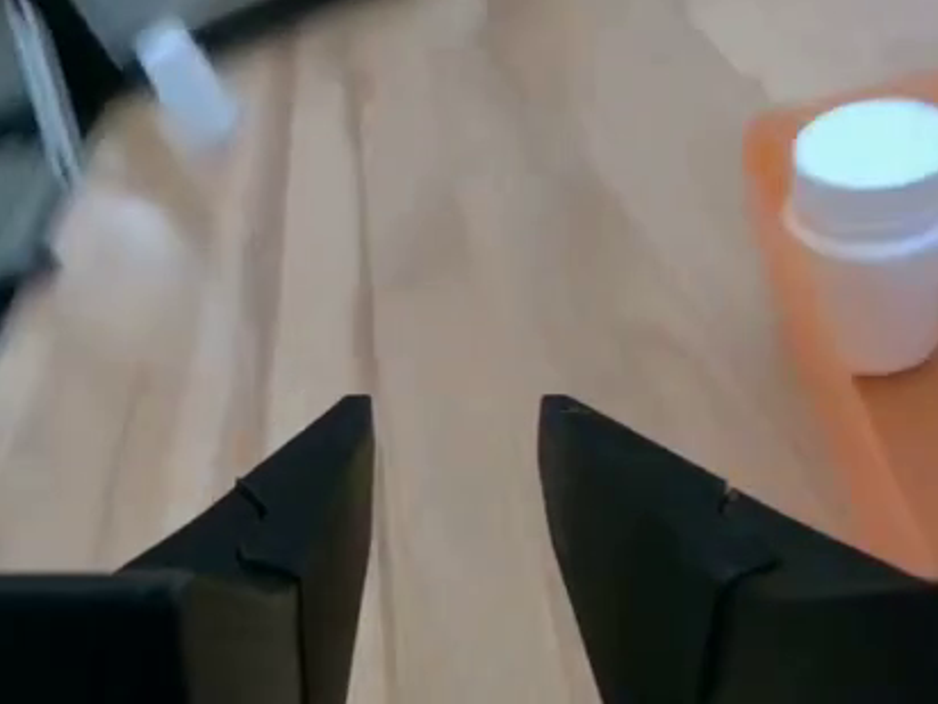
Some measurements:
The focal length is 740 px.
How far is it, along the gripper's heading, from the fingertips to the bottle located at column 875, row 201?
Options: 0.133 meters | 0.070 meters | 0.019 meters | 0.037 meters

0.070 meters

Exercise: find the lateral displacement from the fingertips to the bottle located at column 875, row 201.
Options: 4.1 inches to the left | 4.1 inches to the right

4.1 inches to the right

